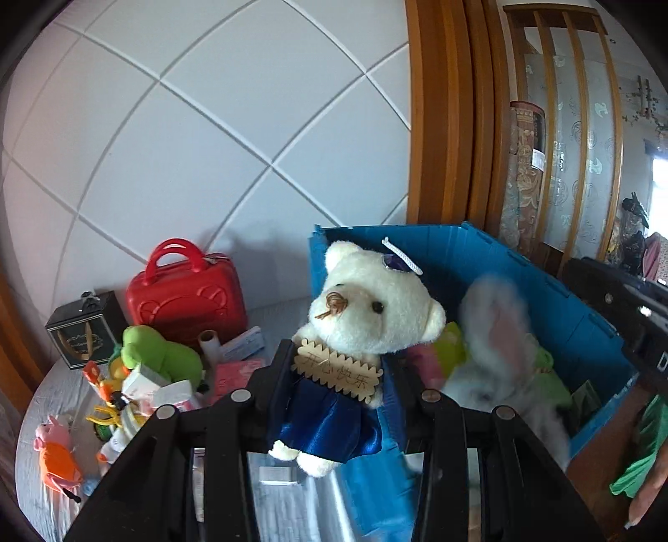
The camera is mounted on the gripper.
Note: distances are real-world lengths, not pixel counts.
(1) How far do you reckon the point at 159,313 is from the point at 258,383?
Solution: roughly 55.6 centimeters
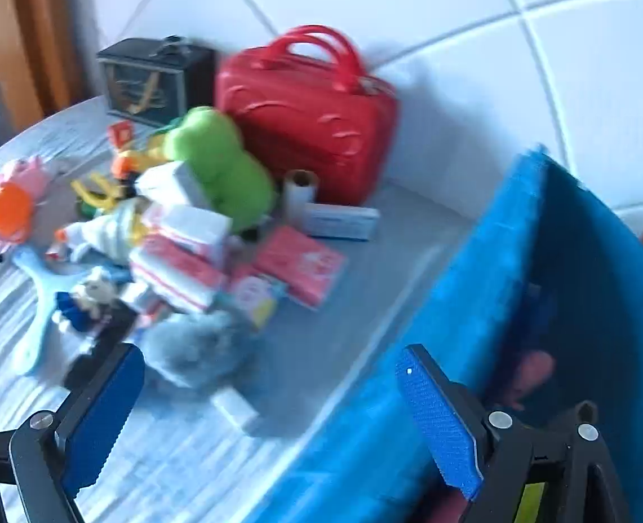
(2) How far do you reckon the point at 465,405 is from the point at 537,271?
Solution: roughly 46.0 centimeters
